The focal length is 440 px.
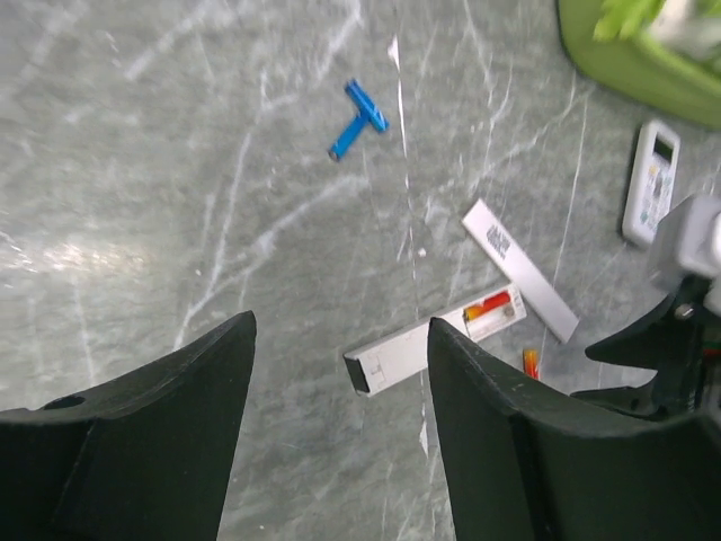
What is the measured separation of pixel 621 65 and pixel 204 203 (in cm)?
38.5

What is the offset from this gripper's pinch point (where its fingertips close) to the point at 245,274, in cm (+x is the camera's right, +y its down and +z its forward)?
(-6.8, -1.7, 13.7)

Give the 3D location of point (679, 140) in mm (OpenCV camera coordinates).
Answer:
(367, -152, 499)

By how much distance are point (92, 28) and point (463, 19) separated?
11.38 inches

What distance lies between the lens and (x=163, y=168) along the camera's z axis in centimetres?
27.2

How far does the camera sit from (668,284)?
0.187 metres

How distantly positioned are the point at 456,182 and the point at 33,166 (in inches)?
11.37

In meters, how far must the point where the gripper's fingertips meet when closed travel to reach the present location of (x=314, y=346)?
0.157

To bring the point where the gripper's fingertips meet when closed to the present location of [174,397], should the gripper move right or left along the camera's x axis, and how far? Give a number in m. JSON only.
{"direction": "left", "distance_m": 0.030}

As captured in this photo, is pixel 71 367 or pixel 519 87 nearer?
pixel 71 367

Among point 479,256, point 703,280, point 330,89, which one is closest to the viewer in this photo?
point 703,280

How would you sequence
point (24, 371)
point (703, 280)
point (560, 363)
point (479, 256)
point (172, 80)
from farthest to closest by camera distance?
point (560, 363) > point (479, 256) > point (172, 80) > point (24, 371) > point (703, 280)

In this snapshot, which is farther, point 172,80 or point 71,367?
point 172,80

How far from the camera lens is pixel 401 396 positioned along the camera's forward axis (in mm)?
324

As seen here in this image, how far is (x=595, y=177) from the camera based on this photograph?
1.422 ft

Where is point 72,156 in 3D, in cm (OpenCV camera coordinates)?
(-16.6, -6.8, 25.3)

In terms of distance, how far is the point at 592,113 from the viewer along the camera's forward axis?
1.447ft

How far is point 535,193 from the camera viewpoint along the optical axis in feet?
1.306

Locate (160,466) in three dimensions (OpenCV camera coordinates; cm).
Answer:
(-3.6, 3.5, 7.9)

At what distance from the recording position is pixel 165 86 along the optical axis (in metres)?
0.277

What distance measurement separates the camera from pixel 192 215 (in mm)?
276

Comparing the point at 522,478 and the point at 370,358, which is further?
the point at 370,358

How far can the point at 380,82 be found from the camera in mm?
342

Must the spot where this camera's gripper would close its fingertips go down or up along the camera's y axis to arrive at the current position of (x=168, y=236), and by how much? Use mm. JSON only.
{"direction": "up", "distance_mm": 40}

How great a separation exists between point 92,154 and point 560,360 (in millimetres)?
391

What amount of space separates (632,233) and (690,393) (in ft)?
0.874
